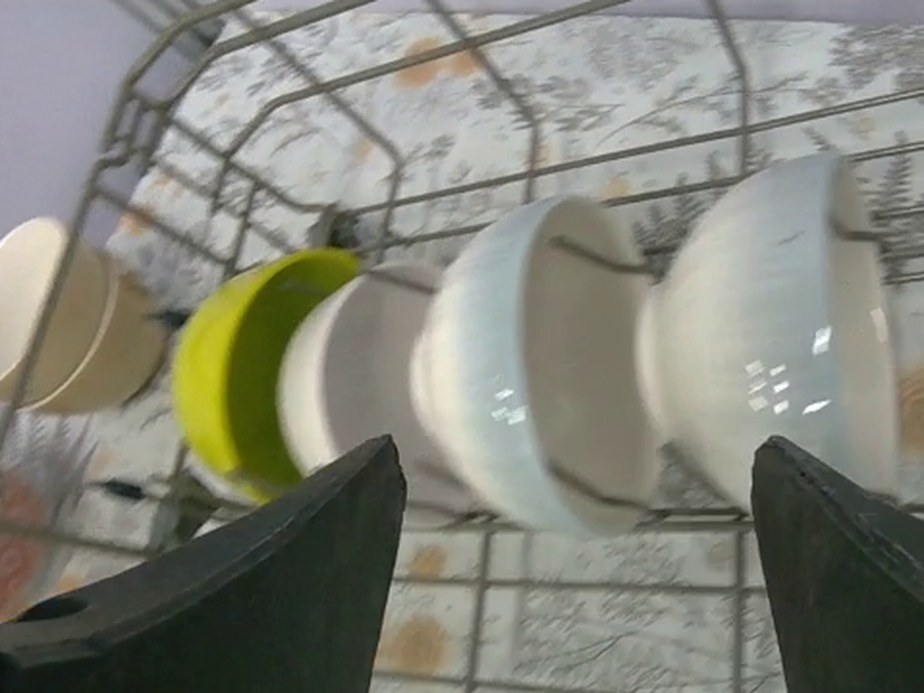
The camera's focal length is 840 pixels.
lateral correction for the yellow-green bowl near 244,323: Left.
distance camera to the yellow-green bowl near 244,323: 316 mm.
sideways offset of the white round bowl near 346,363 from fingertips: 84 mm to the left.
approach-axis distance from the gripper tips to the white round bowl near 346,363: 111 mm.
